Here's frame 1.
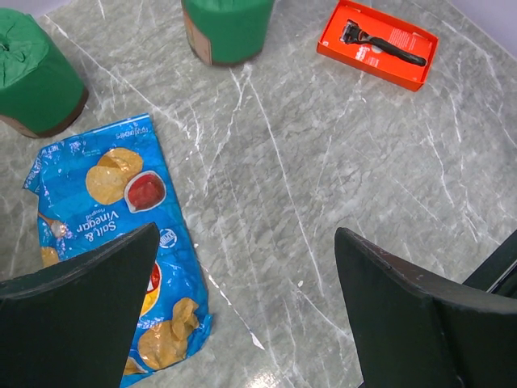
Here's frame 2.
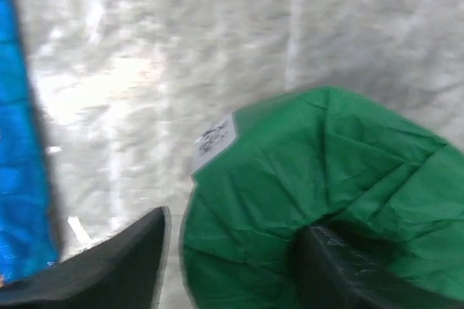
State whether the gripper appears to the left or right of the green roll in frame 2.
left
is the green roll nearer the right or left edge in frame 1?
left
